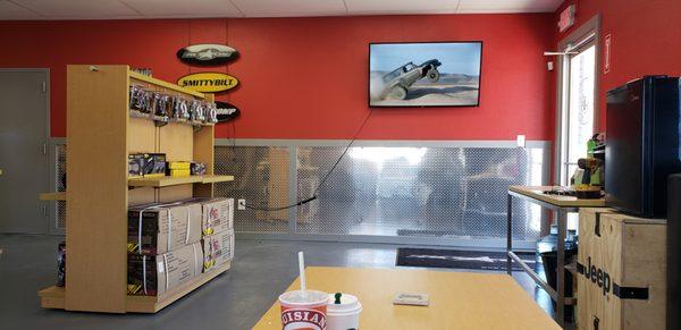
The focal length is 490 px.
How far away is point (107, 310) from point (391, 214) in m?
3.44

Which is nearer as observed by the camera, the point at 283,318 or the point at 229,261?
the point at 283,318

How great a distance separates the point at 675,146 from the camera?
206cm

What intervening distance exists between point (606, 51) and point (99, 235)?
418 centimetres

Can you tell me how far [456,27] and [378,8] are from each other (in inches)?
38.2

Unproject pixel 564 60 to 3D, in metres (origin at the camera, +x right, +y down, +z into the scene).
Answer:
(2.44, -1.14, 5.29)

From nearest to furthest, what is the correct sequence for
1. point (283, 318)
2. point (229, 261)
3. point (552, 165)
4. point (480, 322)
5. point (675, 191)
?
point (283, 318) < point (480, 322) < point (675, 191) < point (229, 261) < point (552, 165)

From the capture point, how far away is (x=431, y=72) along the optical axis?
5.75 meters

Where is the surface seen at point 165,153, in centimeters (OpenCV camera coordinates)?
(-148, -10, 409)

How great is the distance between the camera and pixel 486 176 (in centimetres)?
578

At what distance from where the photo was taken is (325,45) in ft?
19.7

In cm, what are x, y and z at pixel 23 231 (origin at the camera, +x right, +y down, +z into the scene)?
(-418, 88, 639)

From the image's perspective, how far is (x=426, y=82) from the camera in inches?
228

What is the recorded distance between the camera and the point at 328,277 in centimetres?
161

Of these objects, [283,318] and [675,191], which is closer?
[283,318]

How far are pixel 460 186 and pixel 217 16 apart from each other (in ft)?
12.0

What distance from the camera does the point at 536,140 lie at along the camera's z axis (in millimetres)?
5699

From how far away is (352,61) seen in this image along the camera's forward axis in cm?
596

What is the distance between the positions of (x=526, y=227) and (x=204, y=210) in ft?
12.2

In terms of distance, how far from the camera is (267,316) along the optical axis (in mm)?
1196

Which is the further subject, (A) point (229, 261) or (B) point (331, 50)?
(B) point (331, 50)

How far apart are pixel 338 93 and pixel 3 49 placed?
4.47 m

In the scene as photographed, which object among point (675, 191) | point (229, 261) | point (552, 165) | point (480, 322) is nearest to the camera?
point (480, 322)
